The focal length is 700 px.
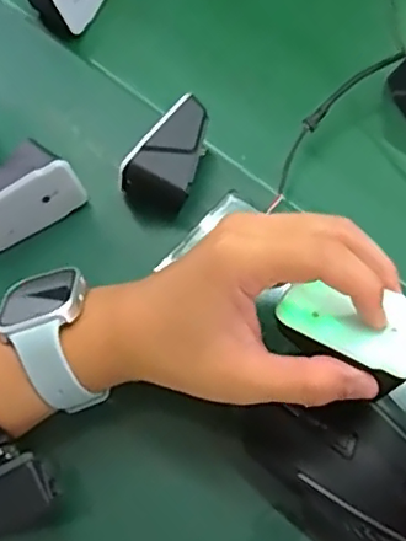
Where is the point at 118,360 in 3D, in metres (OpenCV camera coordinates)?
(-0.040, 0.044, 0.351)

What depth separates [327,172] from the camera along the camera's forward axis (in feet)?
1.563

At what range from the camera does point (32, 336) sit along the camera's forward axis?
0.345m

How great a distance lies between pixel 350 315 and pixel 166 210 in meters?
0.167

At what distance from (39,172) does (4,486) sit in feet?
0.566

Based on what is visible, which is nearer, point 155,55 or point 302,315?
point 302,315

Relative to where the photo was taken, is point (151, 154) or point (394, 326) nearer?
point (394, 326)

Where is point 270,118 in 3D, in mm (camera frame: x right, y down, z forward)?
(51, -114, 521)

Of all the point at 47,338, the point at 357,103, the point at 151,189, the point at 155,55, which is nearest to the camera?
the point at 47,338

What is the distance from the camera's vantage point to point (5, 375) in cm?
35.7

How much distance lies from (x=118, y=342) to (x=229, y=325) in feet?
0.192

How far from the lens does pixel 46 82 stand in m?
0.505

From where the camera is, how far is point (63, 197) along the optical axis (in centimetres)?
43.7

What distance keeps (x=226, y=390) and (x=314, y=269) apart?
0.229 ft

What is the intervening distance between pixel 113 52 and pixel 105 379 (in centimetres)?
26.8

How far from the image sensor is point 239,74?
0.528 meters

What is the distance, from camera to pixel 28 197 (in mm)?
425

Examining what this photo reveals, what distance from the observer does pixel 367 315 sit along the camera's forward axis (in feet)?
1.009

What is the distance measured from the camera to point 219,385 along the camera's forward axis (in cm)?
32.6

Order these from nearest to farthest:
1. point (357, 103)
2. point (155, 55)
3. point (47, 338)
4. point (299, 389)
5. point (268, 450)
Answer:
point (299, 389) < point (47, 338) < point (268, 450) < point (357, 103) < point (155, 55)

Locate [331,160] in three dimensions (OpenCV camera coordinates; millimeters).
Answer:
(89, -76, 477)

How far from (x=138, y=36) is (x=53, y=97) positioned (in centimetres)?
8.1

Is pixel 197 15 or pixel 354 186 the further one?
pixel 197 15
